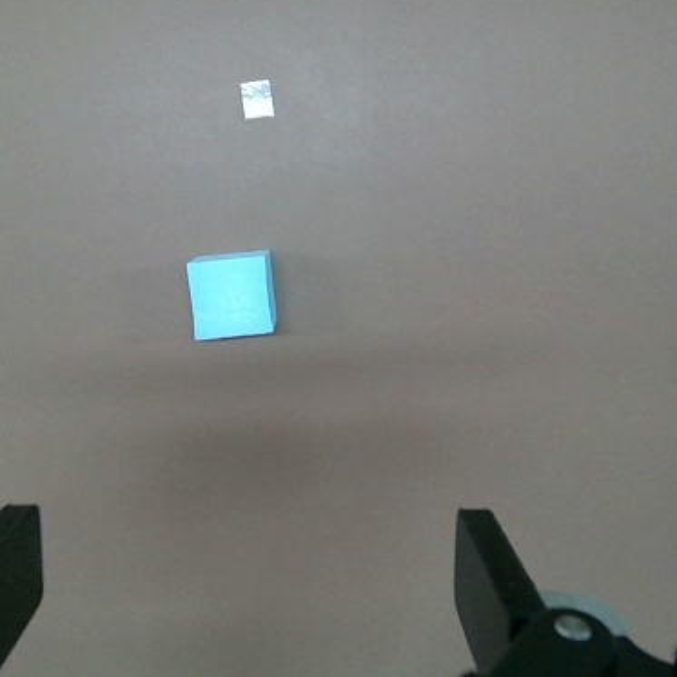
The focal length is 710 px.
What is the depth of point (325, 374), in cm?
60.2
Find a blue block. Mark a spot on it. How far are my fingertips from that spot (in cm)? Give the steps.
Where the fingertips would meet: at (251, 522), depth ≈ 16.4 cm
Blue block: at (231, 285), depth ≈ 54.5 cm
Ahead = object depth - fingertip depth = 54.5 - 16.4 = 38.1 cm
Right of the fingertips ≈ -4.0 cm
Down from the fingertips ≈ -4.0 cm
Distance = sqrt(ahead^2 + right^2 + down^2) = sqrt(38.1^2 + (-4.0)^2 + (-4.0)^2) = 38.5 cm
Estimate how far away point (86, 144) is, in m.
0.581
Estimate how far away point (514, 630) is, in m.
0.113
